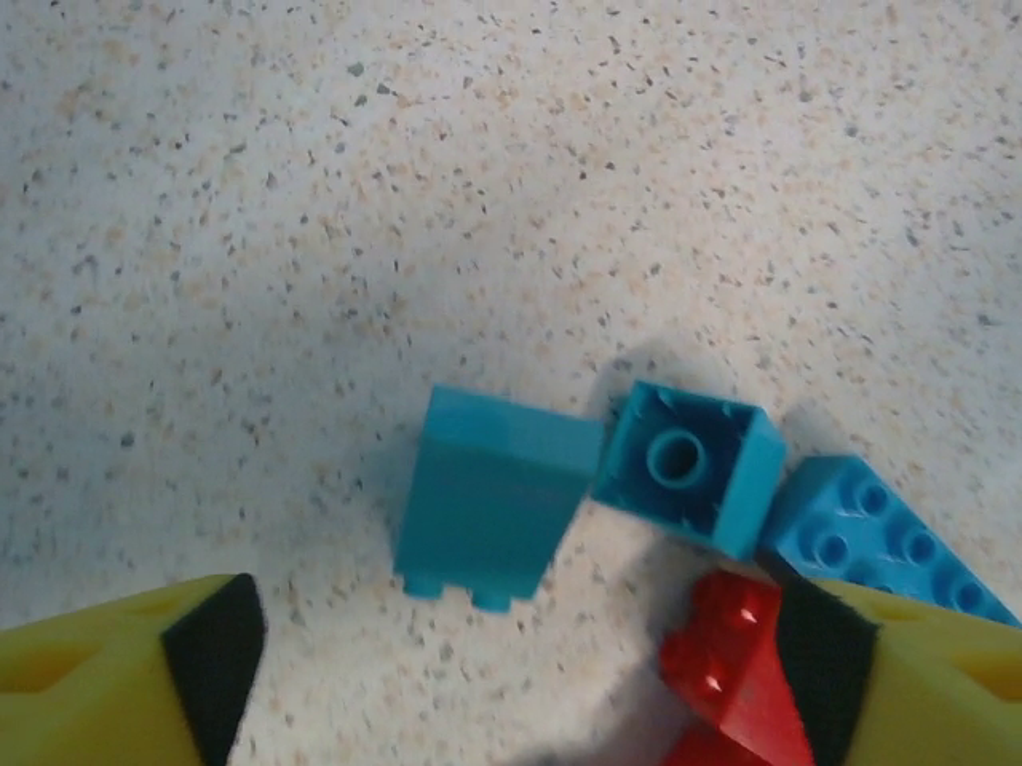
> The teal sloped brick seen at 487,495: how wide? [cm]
3.0 centimeters
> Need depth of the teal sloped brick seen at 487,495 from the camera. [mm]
114 millimeters
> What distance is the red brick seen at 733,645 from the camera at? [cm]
12.9 centimeters
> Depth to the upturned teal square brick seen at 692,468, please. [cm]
14.2 centimeters
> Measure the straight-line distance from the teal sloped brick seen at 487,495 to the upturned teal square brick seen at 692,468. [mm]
53 millimeters
